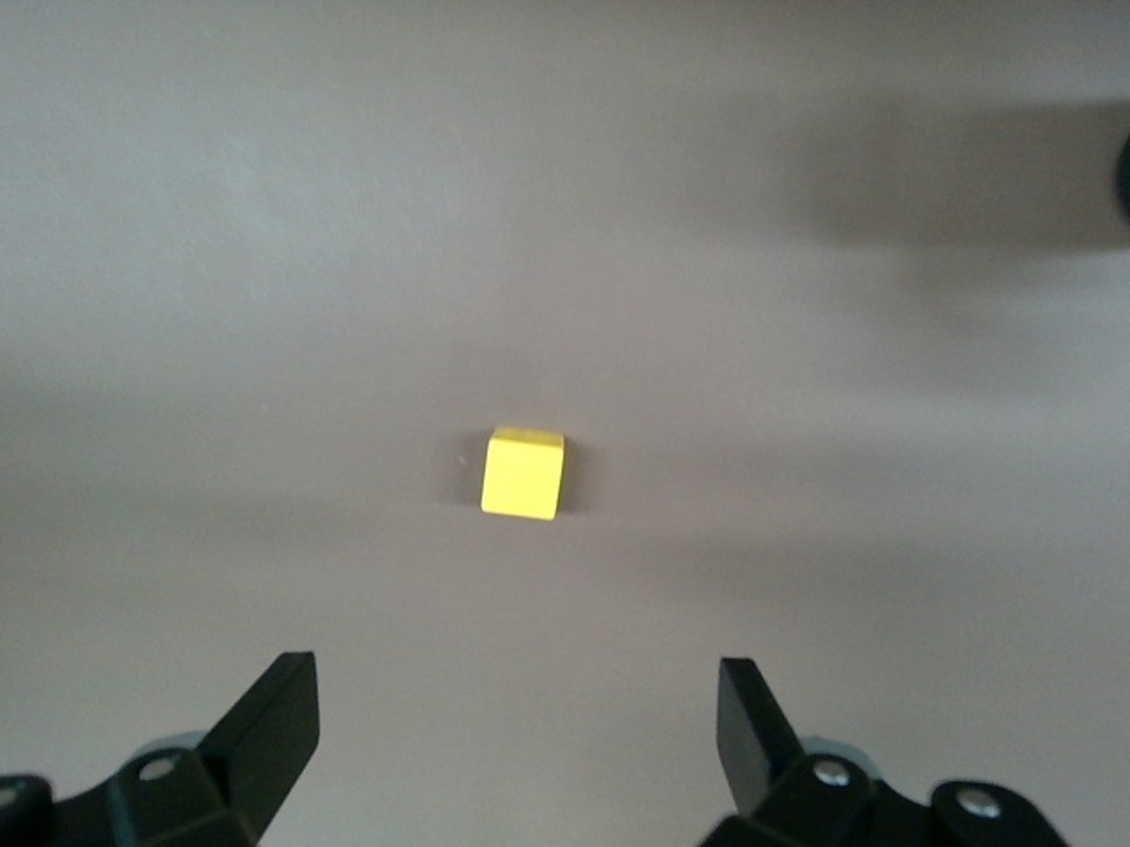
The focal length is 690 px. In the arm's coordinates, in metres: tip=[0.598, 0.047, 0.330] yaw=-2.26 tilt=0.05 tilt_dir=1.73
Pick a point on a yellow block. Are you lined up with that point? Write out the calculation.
Yellow block: pixel (523, 457)
Spot straight below the gripper: (562, 450)
Offset right in the image ≈ -0.025 m
Offset up in the image ≈ -0.003 m
Image right, in the arm's axes = (cos(yaw), sin(yaw)) = (cos(-2.26), sin(-2.26)) = (-0.636, -0.772)
Image up, in the arm's axes = (-sin(yaw), cos(yaw)) = (0.772, -0.636)
Move = offset right × image right + offset up × image up = -0.025 × (-0.636, -0.772) + (-0.003) × (0.772, -0.636) = (0.014, 0.021) m
New position = tip + move = (0.598, 0.047) + (0.014, 0.021) = (0.612, 0.068) m
Length of the move = √(0.014² + 0.021²) = 0.025 m
Lined up (within 0.02 m)? 0.025 ≥ 0.02, so no
